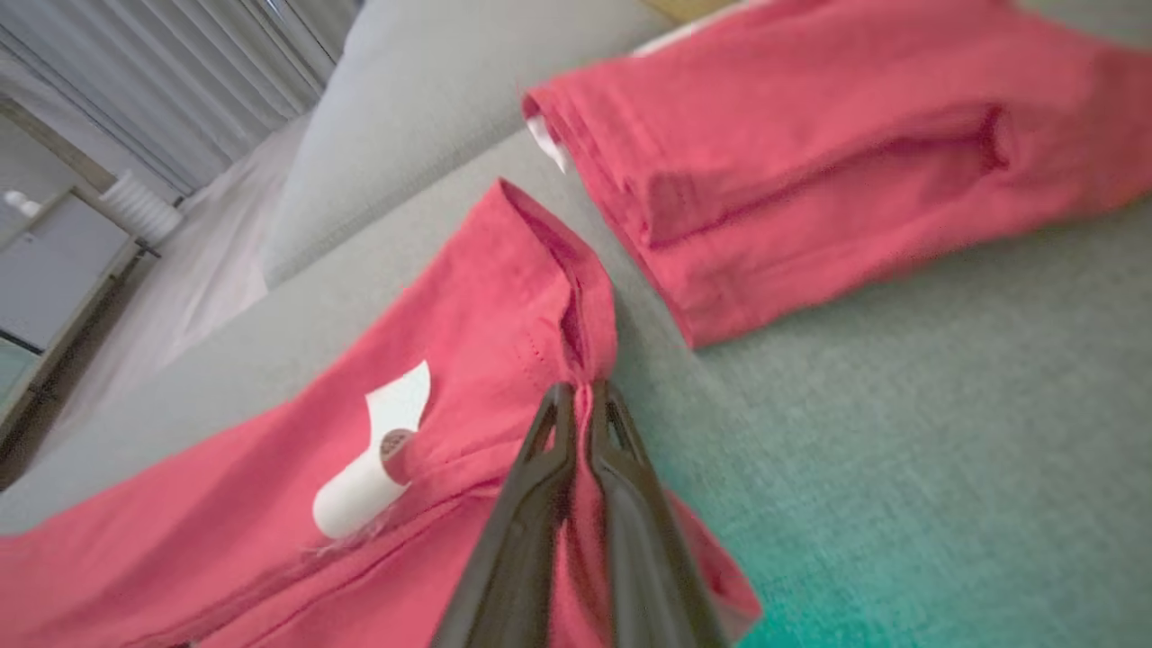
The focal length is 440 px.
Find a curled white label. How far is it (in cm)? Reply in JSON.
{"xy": [368, 467], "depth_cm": 11.5}
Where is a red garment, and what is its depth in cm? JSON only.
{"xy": [269, 505], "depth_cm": 14.0}
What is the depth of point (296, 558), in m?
0.124
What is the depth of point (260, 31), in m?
2.590
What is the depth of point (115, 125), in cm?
266.8
